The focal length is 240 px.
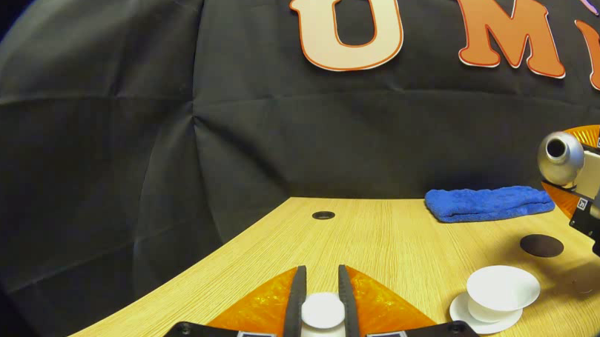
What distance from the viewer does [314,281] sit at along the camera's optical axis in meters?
0.30

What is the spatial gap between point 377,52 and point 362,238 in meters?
0.51

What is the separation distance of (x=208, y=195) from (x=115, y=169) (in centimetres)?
35.5

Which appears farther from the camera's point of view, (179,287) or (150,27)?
(150,27)

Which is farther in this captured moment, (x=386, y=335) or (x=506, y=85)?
(x=506, y=85)

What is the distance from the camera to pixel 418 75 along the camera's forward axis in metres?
0.50

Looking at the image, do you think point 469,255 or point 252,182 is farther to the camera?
point 252,182

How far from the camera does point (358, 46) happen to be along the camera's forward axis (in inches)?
21.31

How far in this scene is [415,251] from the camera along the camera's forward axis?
35.0 centimetres

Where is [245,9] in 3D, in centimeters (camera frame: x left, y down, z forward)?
(19.5, -59.7, 60.9)

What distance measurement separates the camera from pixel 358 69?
1.835 feet

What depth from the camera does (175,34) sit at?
1.746 feet

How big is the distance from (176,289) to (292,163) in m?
0.51

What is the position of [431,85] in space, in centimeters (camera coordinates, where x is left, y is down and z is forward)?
(-32.6, -24.0, 49.9)

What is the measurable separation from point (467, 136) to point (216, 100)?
2.371ft

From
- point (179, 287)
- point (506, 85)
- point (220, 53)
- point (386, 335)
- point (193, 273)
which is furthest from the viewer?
point (220, 53)

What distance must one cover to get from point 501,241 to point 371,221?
0.30 metres

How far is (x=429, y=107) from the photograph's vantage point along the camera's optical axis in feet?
1.70

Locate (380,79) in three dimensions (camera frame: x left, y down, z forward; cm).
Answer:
(-20.2, -26.1, 54.7)

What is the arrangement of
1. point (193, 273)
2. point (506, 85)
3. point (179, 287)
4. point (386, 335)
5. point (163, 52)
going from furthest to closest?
point (163, 52)
point (506, 85)
point (193, 273)
point (179, 287)
point (386, 335)

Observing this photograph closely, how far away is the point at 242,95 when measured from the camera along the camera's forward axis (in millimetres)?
669

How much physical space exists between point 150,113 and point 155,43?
0.23 meters

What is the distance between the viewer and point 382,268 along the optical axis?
12.38 inches
